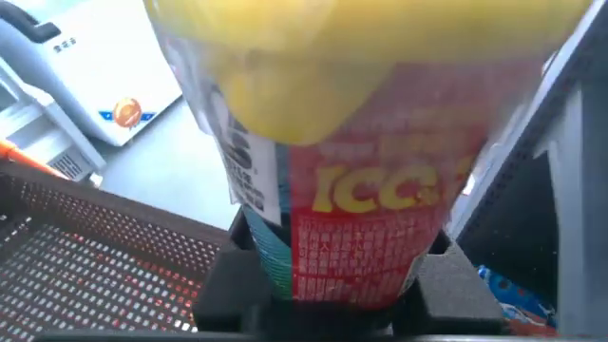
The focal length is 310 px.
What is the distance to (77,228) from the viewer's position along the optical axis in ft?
1.276

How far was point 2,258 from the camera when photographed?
0.384 meters

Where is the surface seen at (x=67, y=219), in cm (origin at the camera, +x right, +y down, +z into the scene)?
(-29.5, 5.7, 38.3)

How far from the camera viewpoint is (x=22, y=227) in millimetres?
405

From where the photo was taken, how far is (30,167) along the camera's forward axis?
367mm

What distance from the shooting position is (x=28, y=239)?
0.398 m

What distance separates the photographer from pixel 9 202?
0.403m

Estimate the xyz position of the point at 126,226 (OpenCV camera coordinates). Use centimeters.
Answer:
(-19.8, 5.8, 34.4)

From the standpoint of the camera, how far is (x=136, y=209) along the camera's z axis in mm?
329

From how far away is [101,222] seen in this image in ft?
1.171

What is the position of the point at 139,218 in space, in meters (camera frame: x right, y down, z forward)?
(-0.173, 0.046, 0.323)

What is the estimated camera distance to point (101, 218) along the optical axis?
35.0cm
